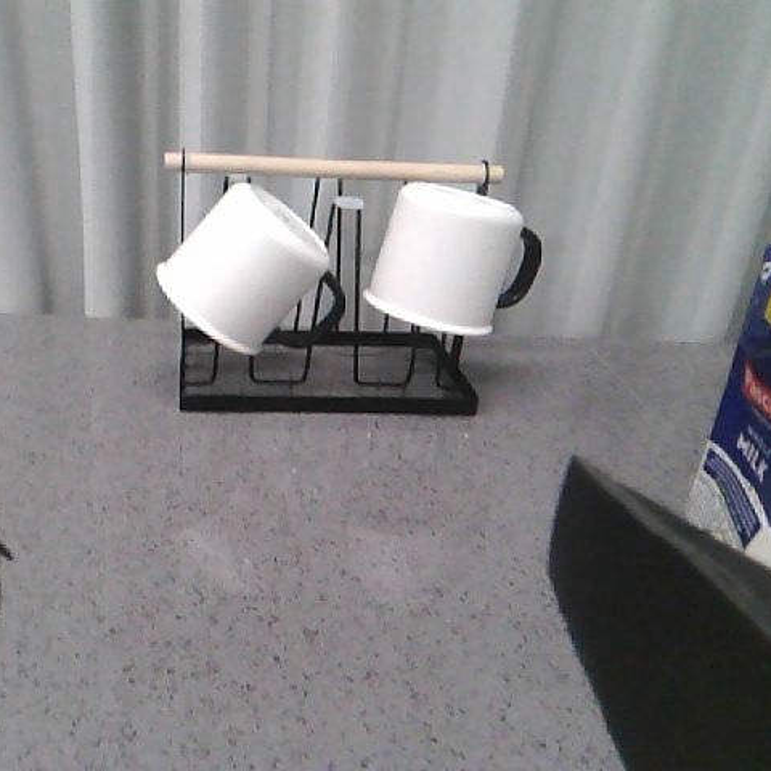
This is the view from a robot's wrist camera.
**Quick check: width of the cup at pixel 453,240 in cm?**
9.0 cm

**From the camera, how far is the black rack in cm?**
65.3 cm

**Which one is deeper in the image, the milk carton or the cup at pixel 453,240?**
the cup

